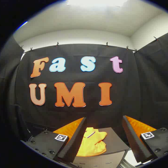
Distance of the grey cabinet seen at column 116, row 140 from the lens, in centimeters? 29.2
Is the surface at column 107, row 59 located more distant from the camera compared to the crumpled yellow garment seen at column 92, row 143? Yes.
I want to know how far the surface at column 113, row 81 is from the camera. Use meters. 0.960
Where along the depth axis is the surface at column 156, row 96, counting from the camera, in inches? 25.1
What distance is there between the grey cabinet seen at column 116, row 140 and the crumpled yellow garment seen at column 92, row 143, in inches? 5.5
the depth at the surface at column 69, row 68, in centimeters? 102.6
